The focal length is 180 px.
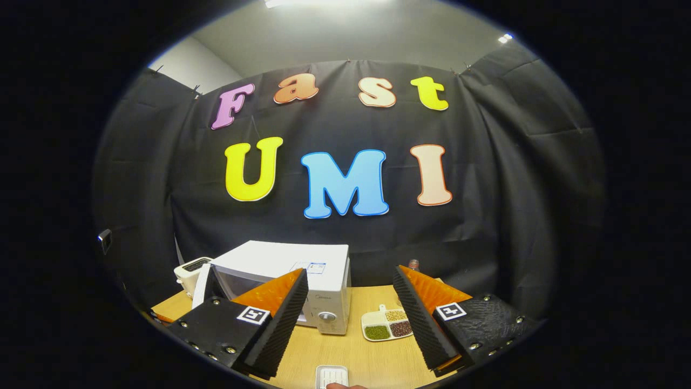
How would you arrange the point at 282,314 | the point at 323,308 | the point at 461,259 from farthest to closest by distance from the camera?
the point at 461,259 > the point at 323,308 > the point at 282,314

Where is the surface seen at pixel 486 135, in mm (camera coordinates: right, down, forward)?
(715, -364, 611)

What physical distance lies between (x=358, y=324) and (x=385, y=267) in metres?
0.310

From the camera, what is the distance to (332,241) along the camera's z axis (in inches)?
26.51

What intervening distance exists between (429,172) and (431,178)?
2.7 cm

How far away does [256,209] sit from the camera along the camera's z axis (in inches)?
26.43

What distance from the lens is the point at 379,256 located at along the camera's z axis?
0.660 meters

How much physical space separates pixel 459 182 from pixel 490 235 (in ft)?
1.127

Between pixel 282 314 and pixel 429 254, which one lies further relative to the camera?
pixel 429 254

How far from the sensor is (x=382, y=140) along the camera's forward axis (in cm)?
68.3

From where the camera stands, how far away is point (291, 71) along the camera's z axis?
67.9 centimetres

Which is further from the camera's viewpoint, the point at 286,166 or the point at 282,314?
the point at 286,166

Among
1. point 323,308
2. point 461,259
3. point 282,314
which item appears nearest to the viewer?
point 282,314

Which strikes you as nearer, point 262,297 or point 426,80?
point 262,297

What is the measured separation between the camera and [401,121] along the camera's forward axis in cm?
68.2

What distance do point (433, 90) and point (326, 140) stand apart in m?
0.673

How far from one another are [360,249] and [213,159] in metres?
0.854

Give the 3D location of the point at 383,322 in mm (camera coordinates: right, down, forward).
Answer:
(108, 419, 380)

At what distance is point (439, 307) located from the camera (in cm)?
6.6

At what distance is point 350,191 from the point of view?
0.679 meters

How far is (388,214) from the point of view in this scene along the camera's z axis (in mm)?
670

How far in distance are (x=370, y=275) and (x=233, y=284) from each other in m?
0.528

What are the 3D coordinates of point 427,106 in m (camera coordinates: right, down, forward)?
(0.400, -0.512, 0.676)
